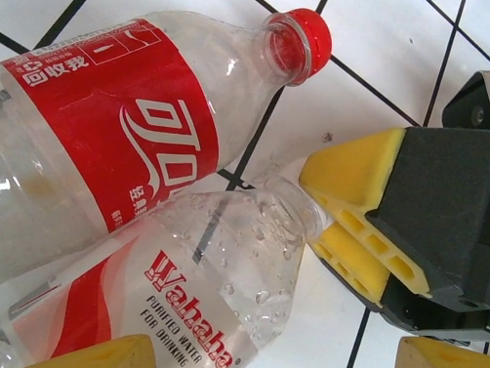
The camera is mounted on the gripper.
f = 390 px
1. Compared to 8 cm, is the red-and-white label at (116, 92) wider?
nope
2. Need depth of the red-and-white label at (116, 92) from the camera. Use cm.
11.1 cm
